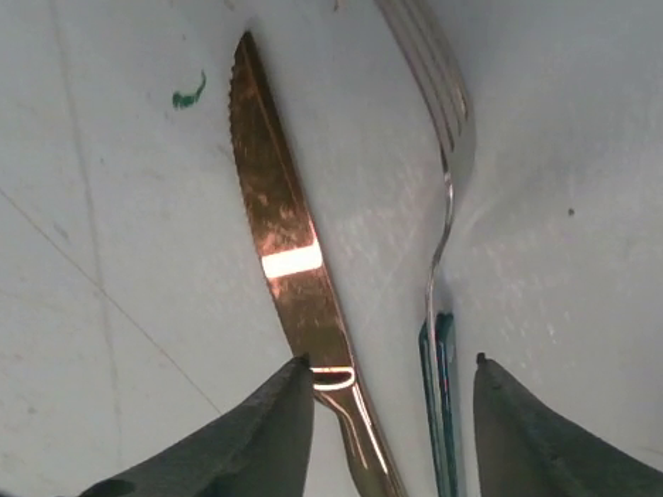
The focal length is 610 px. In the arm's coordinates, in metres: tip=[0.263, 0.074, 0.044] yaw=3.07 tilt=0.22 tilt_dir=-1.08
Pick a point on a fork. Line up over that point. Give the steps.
Fork: at (404, 9)
Going straight down, the gripper lands at: (406, 284)
Offset right in the image ≈ -0.001 m
Offset up in the image ≈ 0.074 m
Image right, in the arm's axes = (cos(yaw), sin(yaw)) = (cos(3.07), sin(3.07)) = (-0.997, 0.072)
Image up, in the arm's axes = (-sin(yaw), cos(yaw)) = (-0.072, -0.997)
Move = offset right × image right + offset up × image up = -0.001 × (-0.997, 0.072) + 0.074 × (-0.072, -0.997) = (-0.004, -0.074) m
Target = tip + move = (0.263, 0.074) + (-0.004, -0.074) = (0.259, 0.000) m
Length of the move = √((-0.004)² + (-0.074)²) = 0.074 m
Lined up to begin with (within 0.02 m)? 0.074 ≥ 0.02, so no
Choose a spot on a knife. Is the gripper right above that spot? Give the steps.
Knife: at (282, 235)
Going straight down, the gripper lands at: (406, 284)
Offset right in the image ≈ -0.035 m
Offset up in the image ≈ 0.015 m
Image right, in the arm's axes = (cos(yaw), sin(yaw)) = (cos(3.07), sin(3.07)) = (-0.997, 0.072)
Image up, in the arm's axes = (-sin(yaw), cos(yaw)) = (-0.072, -0.997)
Move = offset right × image right + offset up × image up = -0.035 × (-0.997, 0.072) + 0.015 × (-0.072, -0.997) = (0.034, -0.017) m
Target = tip + move = (0.263, 0.074) + (0.034, -0.017) = (0.297, 0.057) m
Length of the move = √(0.034² + (-0.017)²) = 0.038 m
Lined up (within 0.02 m)? 0.038 ≥ 0.02, so no
